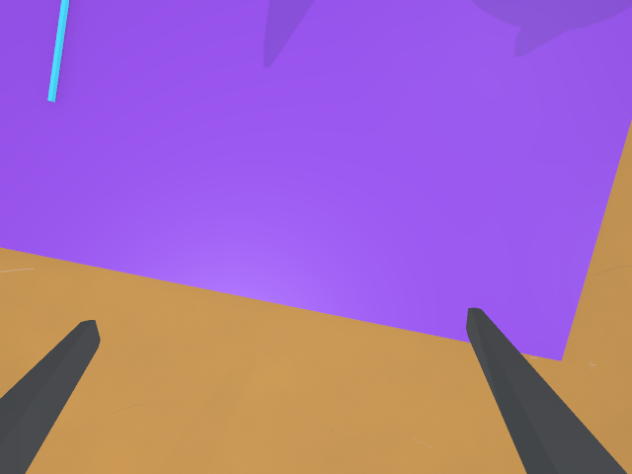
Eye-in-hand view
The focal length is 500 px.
Out of the spot at pixel x=213, y=79 and the spot at pixel x=536, y=429, the one further from the camera is the spot at pixel x=213, y=79.
Measured from the camera, the spot at pixel x=580, y=183 is 23 centimetres away.
From where the picture was taken, the spot at pixel x=441, y=69 is about 22 centimetres away.
In this image, the depth of the spot at pixel x=24, y=195 is roughly 23 centimetres.
The range from the camera to the spot at pixel x=423, y=248 is 24 centimetres.
